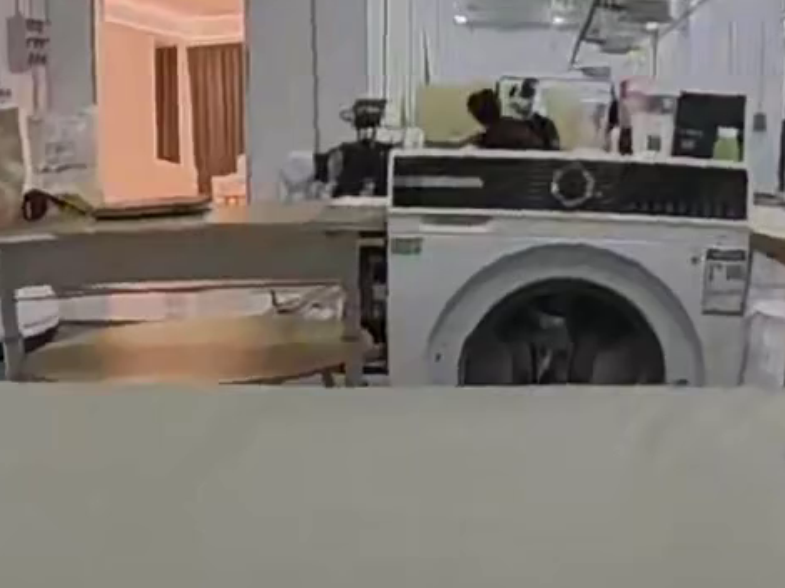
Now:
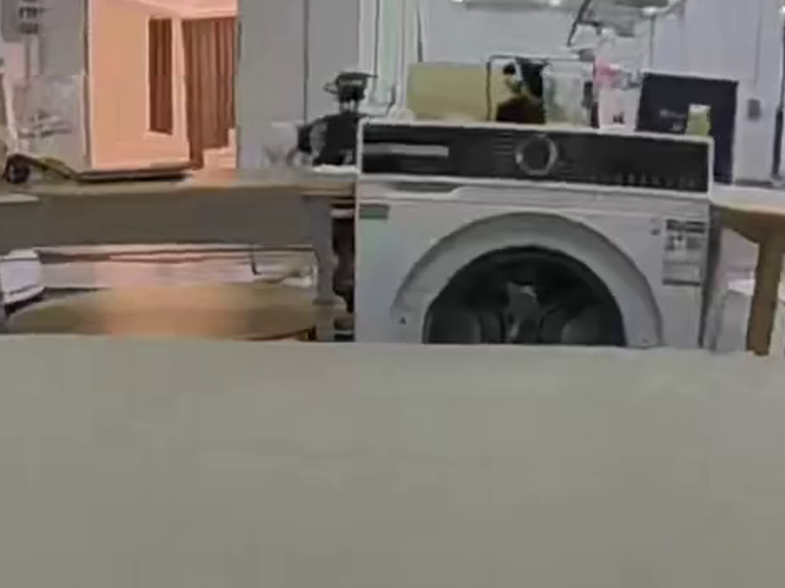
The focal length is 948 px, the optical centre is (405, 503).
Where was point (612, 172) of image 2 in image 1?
[649, 202]
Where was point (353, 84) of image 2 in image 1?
[369, 110]
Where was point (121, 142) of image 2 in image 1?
[131, 173]
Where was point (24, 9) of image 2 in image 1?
[30, 39]
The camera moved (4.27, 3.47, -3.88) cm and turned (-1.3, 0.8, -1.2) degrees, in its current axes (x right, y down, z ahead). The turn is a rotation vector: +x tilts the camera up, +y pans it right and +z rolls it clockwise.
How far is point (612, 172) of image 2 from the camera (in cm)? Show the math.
In image 1: (649, 202)
Lens distortion: too large to triangulate
Depth by eye ≈ 144.7 cm
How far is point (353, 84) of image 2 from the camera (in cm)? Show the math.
In image 1: (369, 110)
Lens distortion: too large to triangulate
Depth by eye ≈ 283.1 cm
